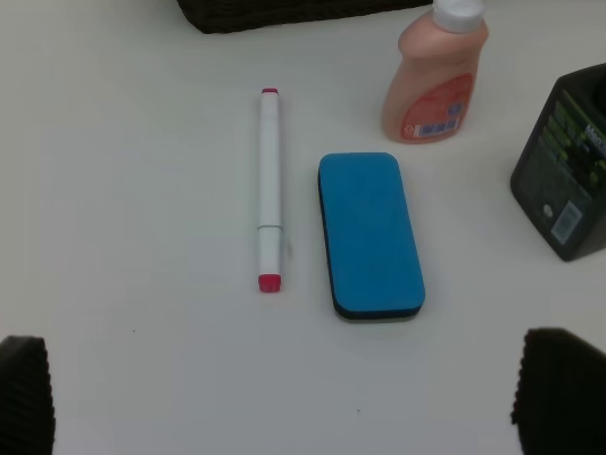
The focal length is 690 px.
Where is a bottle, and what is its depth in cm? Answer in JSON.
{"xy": [430, 93], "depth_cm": 44.1}
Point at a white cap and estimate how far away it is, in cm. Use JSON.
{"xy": [459, 6], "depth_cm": 39.6}
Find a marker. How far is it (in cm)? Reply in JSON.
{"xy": [271, 196], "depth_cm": 44.5}
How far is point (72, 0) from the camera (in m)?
0.572
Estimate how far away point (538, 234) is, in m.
0.435
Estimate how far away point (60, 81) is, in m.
0.513
